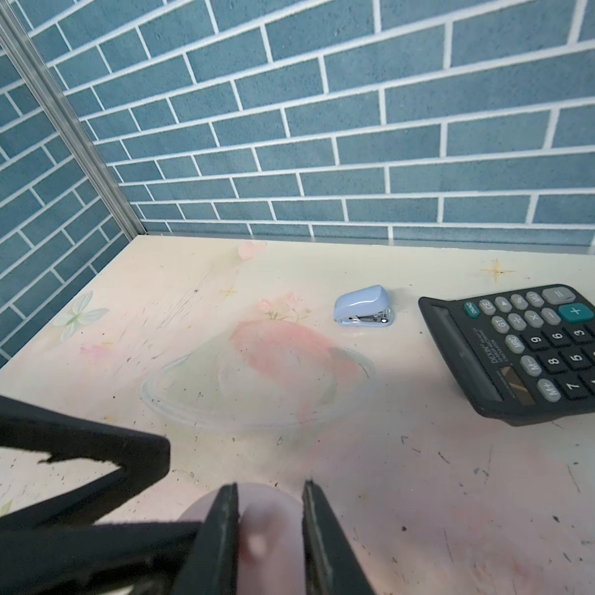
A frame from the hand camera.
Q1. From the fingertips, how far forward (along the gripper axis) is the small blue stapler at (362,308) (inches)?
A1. 10.2

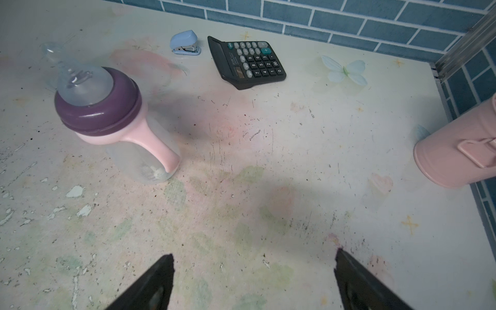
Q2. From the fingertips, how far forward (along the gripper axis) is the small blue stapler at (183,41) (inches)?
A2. 15.1

